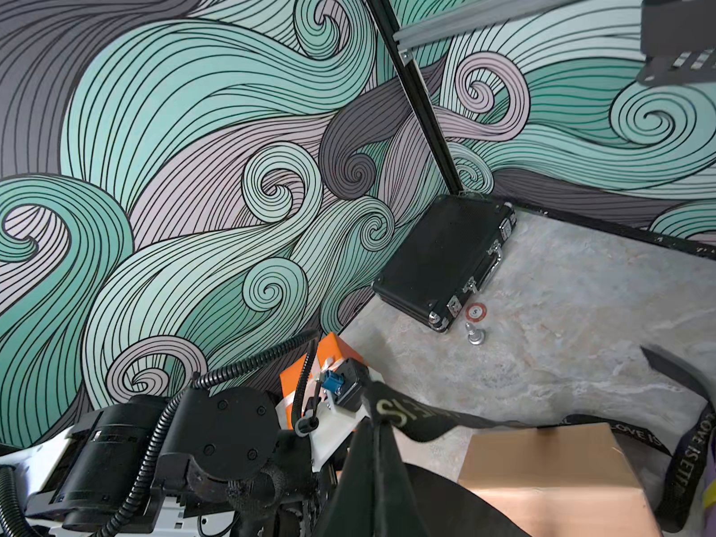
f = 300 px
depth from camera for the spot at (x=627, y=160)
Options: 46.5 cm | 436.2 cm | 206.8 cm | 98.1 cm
46.5 cm
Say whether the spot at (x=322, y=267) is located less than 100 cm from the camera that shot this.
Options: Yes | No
Yes
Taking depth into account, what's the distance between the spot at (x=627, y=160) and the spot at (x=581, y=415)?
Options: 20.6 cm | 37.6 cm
37.6 cm
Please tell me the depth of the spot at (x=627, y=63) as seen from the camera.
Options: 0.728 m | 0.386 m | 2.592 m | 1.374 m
0.386 m
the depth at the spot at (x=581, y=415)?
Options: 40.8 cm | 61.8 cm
40.8 cm
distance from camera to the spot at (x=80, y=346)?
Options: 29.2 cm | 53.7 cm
53.7 cm
